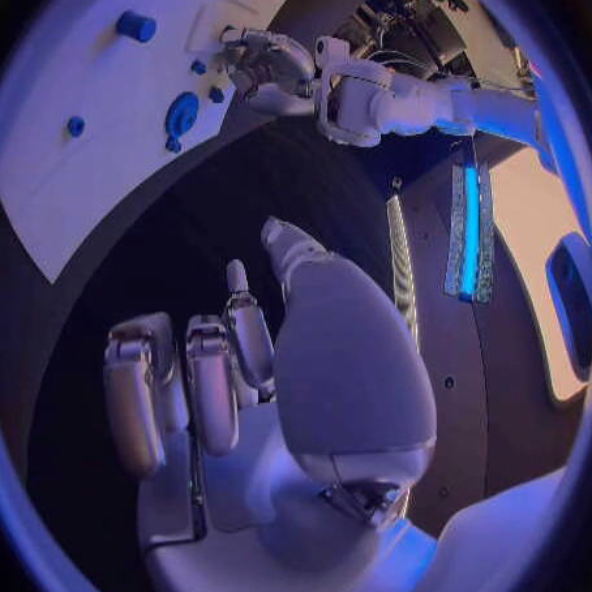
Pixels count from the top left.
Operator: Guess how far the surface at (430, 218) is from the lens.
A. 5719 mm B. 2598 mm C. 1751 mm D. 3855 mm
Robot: C
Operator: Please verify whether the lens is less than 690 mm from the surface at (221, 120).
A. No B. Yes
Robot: B
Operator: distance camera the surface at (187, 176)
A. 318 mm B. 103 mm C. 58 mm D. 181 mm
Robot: A
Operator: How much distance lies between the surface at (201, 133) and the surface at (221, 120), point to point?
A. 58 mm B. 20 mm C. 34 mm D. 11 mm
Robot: A
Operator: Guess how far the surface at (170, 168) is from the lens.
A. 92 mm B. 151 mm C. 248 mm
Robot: C
